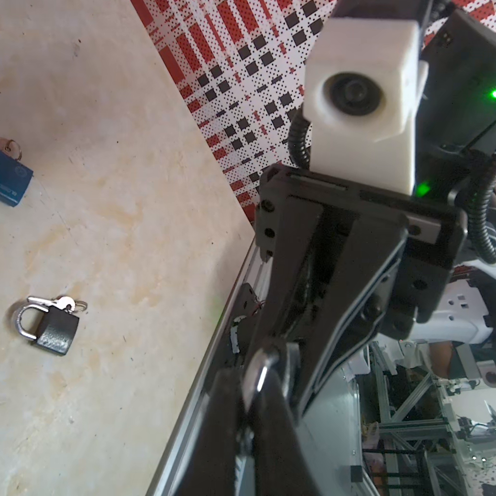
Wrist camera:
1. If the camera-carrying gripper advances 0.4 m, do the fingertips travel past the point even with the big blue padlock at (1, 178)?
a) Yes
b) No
a
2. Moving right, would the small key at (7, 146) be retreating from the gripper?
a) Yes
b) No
b
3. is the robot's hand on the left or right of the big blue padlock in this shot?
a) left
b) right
b
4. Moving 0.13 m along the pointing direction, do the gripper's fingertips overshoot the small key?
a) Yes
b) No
b
